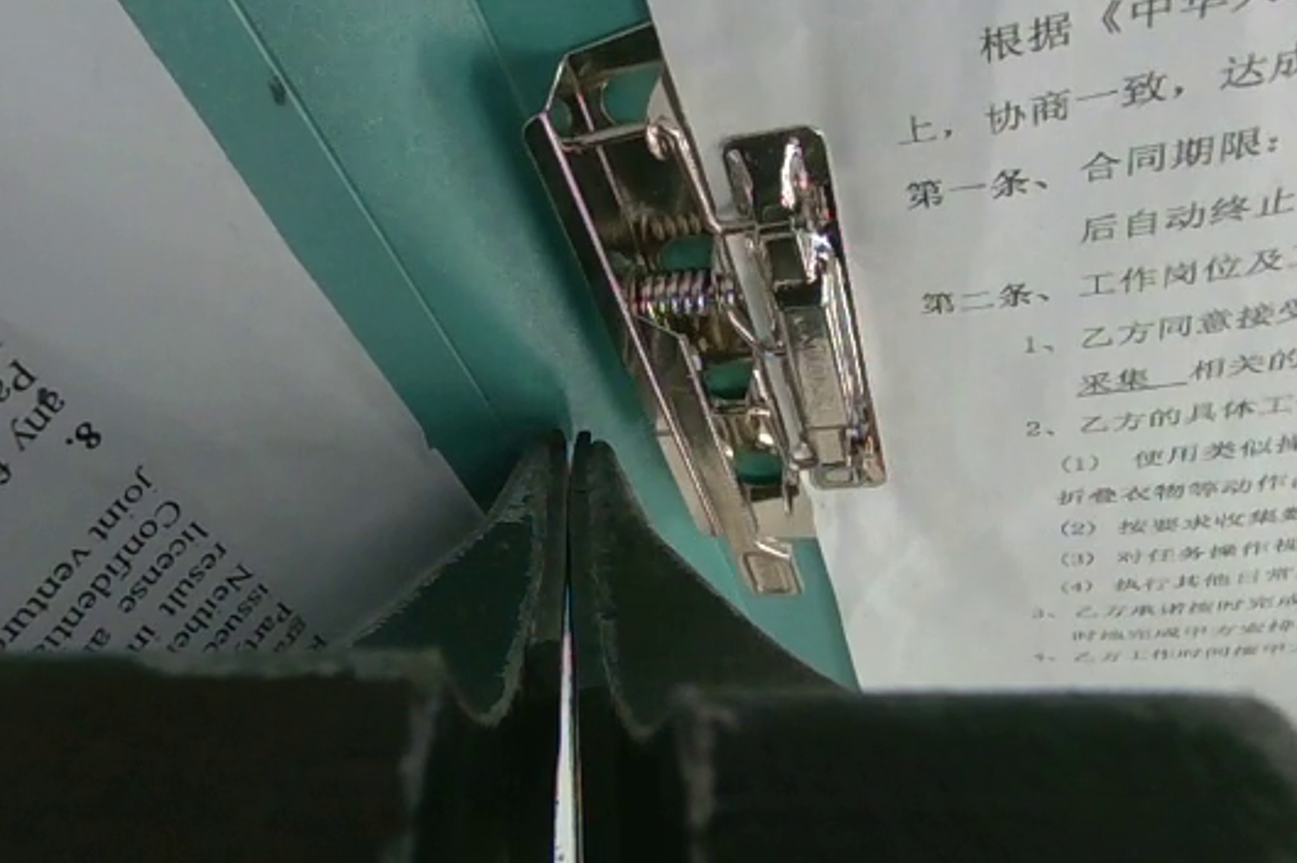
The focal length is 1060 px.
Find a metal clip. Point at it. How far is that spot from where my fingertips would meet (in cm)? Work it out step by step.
Where the fingertips would meet: pixel (568, 463), depth ≈ 14.9 cm
Metal clip: pixel (722, 273), depth ≈ 11.9 cm
Forward = object depth - fingertip depth = 11.9 - 14.9 = -3.0 cm
Right of the fingertips ≈ 1.8 cm
Down from the fingertips ≈ -2.5 cm
Distance = sqrt(forward^2 + right^2 + down^2) = sqrt((-3.0)^2 + 1.8^2 + (-2.5)^2) = 4.3 cm
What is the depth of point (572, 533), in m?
0.11
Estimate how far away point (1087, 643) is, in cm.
17.7
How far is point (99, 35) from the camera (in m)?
0.08
